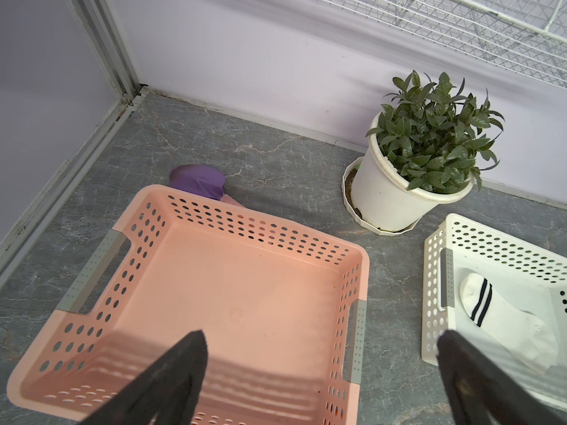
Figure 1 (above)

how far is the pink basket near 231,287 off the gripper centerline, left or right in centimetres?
Left 12.1 centimeters

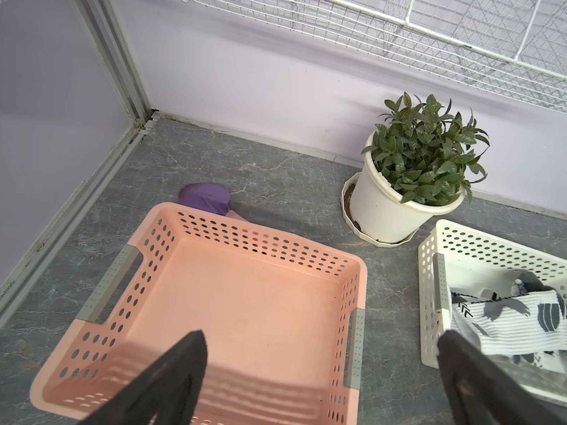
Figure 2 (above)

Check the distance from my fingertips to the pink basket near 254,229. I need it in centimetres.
25.7 centimeters

